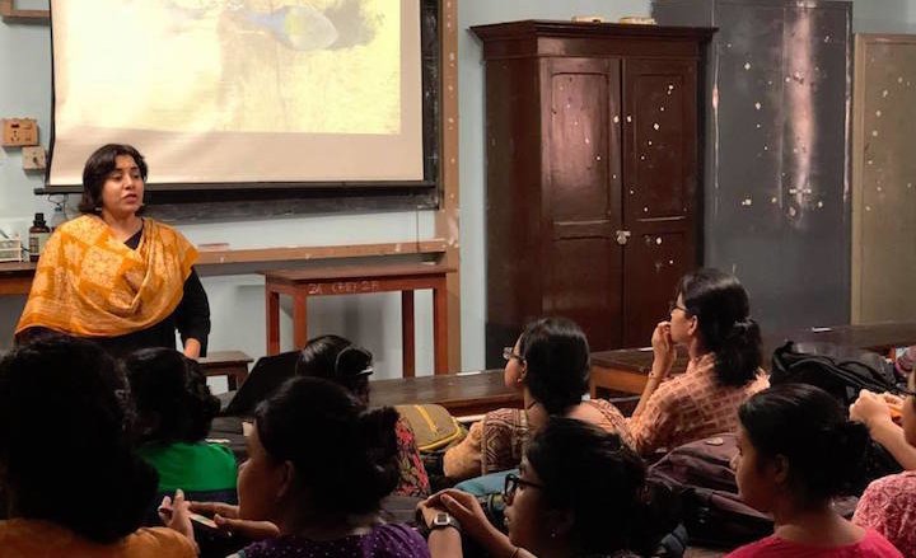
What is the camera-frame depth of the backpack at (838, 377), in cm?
313.1
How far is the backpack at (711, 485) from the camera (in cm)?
266.2
